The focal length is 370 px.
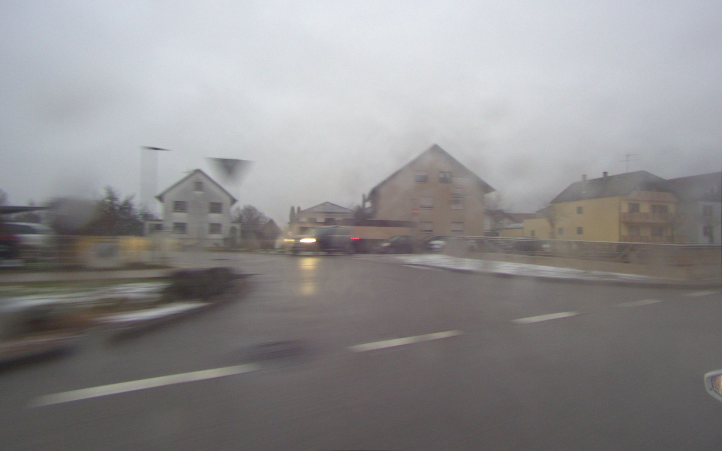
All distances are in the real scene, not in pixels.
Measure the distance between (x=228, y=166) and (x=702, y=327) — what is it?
32.9 ft

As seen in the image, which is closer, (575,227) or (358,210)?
(358,210)

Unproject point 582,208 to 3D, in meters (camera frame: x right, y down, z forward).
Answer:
(30.91, -2.63, 52.41)

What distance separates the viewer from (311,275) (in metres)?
10.8

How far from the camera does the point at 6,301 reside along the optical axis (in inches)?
241

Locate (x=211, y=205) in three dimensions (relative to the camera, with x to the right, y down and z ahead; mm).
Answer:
(-20701, -3023, 50302)

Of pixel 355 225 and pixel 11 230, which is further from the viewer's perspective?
pixel 355 225

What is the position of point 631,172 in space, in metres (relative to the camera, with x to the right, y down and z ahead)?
(35.45, -7.04, 48.93)

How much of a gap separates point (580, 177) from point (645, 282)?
2080 inches

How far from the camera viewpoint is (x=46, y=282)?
27.7 ft

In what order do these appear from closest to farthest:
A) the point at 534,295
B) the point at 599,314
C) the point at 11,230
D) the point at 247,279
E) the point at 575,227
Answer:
the point at 599,314 → the point at 534,295 → the point at 247,279 → the point at 11,230 → the point at 575,227

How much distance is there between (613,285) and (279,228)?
6582 centimetres

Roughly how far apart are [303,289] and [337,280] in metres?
1.73

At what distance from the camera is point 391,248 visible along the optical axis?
2841 cm

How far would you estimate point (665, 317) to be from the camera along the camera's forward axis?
6.46 meters

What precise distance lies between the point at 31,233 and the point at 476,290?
16.7m

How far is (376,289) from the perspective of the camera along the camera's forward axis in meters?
8.41

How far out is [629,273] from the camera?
11536 millimetres

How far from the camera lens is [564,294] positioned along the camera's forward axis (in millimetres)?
8339

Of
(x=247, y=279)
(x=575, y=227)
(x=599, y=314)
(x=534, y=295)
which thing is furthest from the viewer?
(x=575, y=227)

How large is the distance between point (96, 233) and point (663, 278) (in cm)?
1755

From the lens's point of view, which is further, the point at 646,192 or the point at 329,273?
the point at 646,192

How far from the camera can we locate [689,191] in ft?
166
